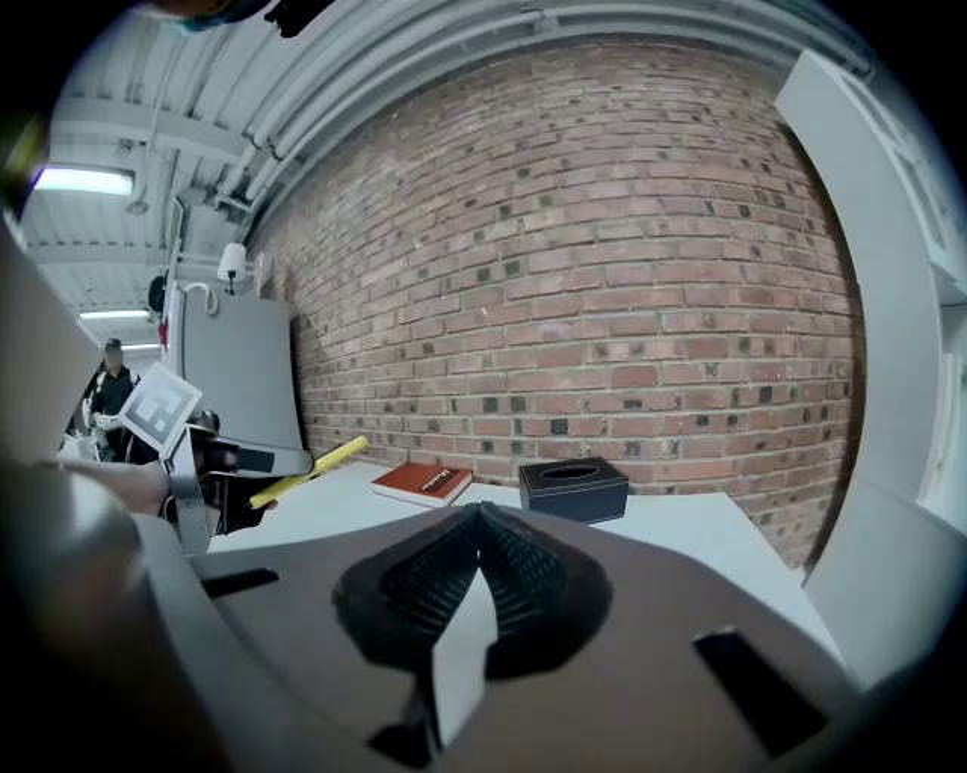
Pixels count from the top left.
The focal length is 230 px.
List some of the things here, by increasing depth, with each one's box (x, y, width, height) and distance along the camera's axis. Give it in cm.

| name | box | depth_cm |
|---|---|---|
| black tissue box | [520, 457, 109, 67] | 38.0 |
| red book | [372, 462, 99, 45] | 56.6 |

